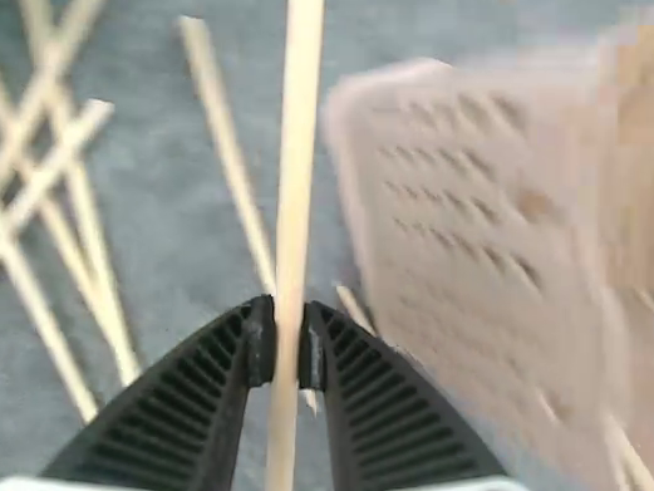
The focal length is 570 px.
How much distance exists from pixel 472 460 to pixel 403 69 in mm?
242

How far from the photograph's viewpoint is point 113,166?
246 mm

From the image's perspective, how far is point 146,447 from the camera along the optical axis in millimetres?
88

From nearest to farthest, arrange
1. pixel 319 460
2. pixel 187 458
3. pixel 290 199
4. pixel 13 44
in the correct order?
pixel 187 458, pixel 290 199, pixel 13 44, pixel 319 460

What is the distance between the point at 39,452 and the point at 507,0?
12.91 inches

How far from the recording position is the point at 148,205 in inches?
10.02

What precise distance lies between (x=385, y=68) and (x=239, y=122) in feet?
0.271

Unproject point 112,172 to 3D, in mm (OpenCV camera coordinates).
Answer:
(-94, -32, 246)

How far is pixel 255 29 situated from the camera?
0.270m

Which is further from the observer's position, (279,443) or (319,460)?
(319,460)

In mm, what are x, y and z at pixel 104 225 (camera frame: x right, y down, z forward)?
(-97, -9, 248)

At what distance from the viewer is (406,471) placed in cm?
8.7

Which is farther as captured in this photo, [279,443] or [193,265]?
[193,265]

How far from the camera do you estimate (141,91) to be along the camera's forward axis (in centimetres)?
24.9

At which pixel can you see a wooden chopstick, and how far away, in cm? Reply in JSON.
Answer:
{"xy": [301, 113], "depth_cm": 12.3}

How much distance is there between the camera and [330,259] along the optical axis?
0.294m

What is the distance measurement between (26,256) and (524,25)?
283 millimetres

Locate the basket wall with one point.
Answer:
[480, 240]

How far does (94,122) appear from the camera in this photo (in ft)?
0.789
